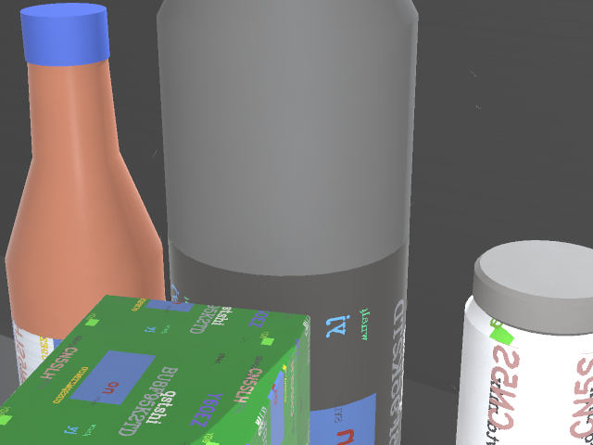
Let me know the depth of the bottle at pixel (x=73, y=189).
In camera coordinates, the bottle at pixel (x=73, y=189) has a depth of 35.7 centimetres.
I'm trying to tell which is farther from the camera, the spot at pixel (x=43, y=331) or the spot at pixel (x=257, y=221).
Given the spot at pixel (x=43, y=331) and the spot at pixel (x=257, y=221), the farther one from the lens is the spot at pixel (x=43, y=331).
quick check: the spot at pixel (x=537, y=127) or the spot at pixel (x=284, y=50) closer to cam?
Of the spot at pixel (x=284, y=50) and the spot at pixel (x=537, y=127), the one nearer the lens is the spot at pixel (x=284, y=50).
distance from camera to the spot at pixel (x=197, y=138)?
The estimated depth of the spot at pixel (x=197, y=138) from the camera is 31.7 centimetres.
I want to know how far the spot at pixel (x=577, y=329) is from the camera.
The spot at pixel (x=577, y=329) lies at roughly 35.4 centimetres from the camera.
Estimate the true distance between the bottle at pixel (x=73, y=189) and the spot at pixel (x=43, y=331).
The Euclidean distance from the bottle at pixel (x=73, y=189) to the spot at pixel (x=43, y=331) measures 5.5 centimetres.
Compute the depth of the spot at pixel (x=167, y=170) in camera coordinates.
The range from the camera to the spot at pixel (x=167, y=170) is 34.1 centimetres.
Work out how far the spot at pixel (x=197, y=138) is from the spot at pixel (x=537, y=127).
The estimated distance from the spot at pixel (x=537, y=127) to the spot at pixel (x=197, y=138) is 45.4 centimetres.
